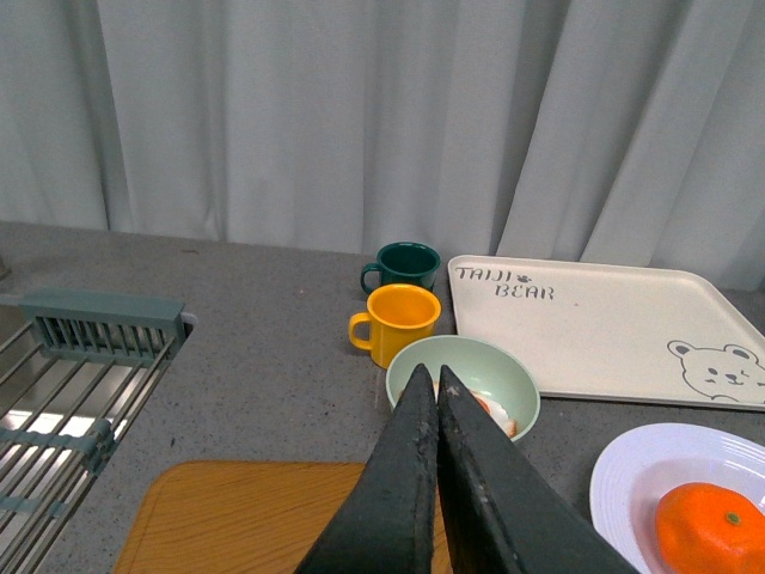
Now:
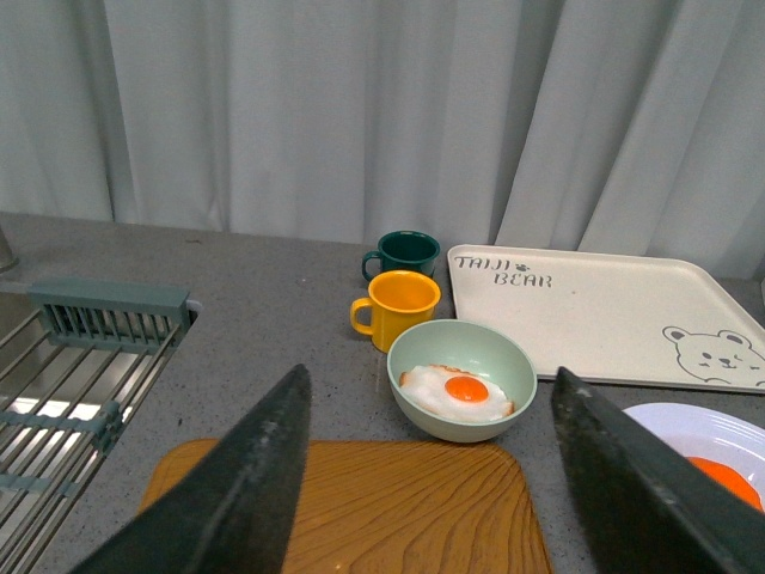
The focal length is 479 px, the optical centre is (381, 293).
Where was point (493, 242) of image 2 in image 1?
[494, 252]
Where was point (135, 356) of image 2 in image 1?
[129, 369]
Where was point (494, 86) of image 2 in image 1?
[495, 95]
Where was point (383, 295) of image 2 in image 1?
[382, 311]
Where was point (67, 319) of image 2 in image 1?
[60, 332]
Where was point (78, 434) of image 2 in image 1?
[68, 452]
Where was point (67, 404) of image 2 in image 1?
[60, 418]
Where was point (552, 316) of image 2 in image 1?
[555, 329]
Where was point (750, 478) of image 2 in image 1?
[760, 504]
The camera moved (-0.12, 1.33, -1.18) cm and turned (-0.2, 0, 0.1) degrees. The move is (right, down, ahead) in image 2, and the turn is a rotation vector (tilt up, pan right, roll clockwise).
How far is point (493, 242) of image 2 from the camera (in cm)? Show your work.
Same point in image 1: (494, 252)
Lens distortion: small
Without the rotation = (494, 252) rotated by (0.2, 0, -0.1) degrees = (494, 250)
Parallax in y = 250 - 242 = 8 px, too small to triangulate
Estimated depth ≈ 71.7 cm
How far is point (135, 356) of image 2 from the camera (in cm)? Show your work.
Same point in image 1: (129, 369)
Lens distortion: small
Without the rotation = (129, 369) rotated by (0.2, 0, -0.1) degrees = (129, 368)
Parallax in y = 368 - 356 = 12 px
Pixels from centre = 368 - 293 = 75 px
Depth = (focal length × move down - pixels from centre × move ahead) / parallax = (479 × 1.33 - 75 × (-1.18)) / 12 = (637.07 - (-88.5)) / 12 = 725.57 / 12 = 60.5 cm
